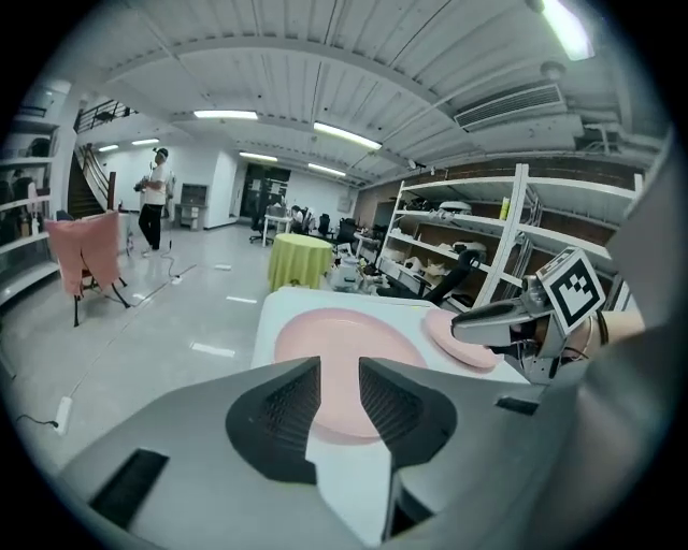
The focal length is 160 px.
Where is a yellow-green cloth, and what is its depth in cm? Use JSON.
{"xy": [301, 260], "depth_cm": 145.4}
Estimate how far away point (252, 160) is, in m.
4.561
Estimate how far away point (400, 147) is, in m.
2.844
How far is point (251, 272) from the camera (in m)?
2.249
